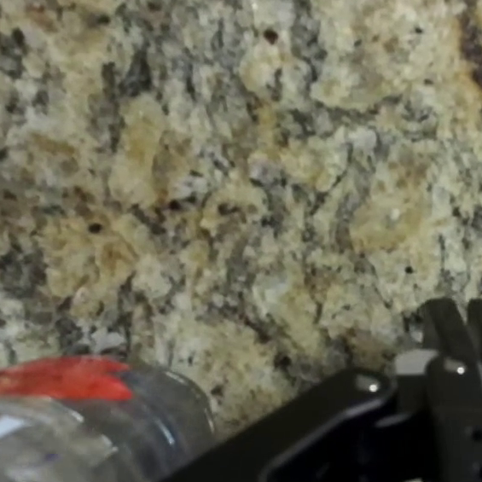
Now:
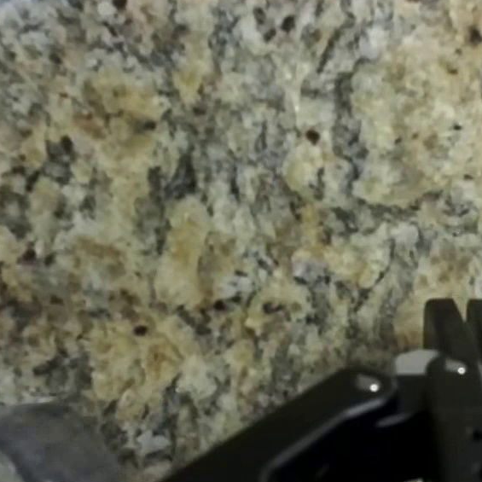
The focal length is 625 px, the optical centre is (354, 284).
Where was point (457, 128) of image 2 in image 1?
[418, 31]
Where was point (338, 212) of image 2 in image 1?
[295, 115]
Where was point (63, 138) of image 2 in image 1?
[14, 31]
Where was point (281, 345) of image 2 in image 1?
[236, 247]
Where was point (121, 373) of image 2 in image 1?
[76, 270]
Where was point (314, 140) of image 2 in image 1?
[272, 40]
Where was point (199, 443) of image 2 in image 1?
[153, 340]
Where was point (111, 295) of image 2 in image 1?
[65, 192]
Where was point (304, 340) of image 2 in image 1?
[259, 242]
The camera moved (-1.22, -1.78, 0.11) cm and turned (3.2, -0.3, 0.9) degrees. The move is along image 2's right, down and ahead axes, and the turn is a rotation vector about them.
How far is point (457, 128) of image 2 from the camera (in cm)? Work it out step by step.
In image 1: (418, 31)
Lens distortion: small
Without the rotation = (418, 31) rotated by (-3.2, 0.3, -0.9) degrees = (416, 70)
Shift in y = 70 − 128 = -58 px
Pixels from centre = 70 − 284 = -214 px
Depth = (focal length × move down − pixels from centre × move ahead) / shift = (625 × (-1.78) − (-214) × 0.11) / (-58) = (-1112.5 − (-23.54)) / (-58) = -1088.96 / (-58) = 18.8 cm
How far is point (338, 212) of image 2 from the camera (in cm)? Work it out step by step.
In image 1: (295, 115)
Lens distortion: small
Without the rotation = (295, 115) rotated by (-3.2, 0.3, -0.9) degrees = (297, 153)
Shift in y = 153 − 212 = -59 px
Pixels from centre = 153 − 284 = -131 px
Depth = (focal length × move down − pixels from centre × move ahead) / shift = (625 × (-1.78) − (-131) × 0.11) / (-59) = (-1112.5 − (-14.41)) / (-59) = -1098.09 / (-59) = 18.6 cm
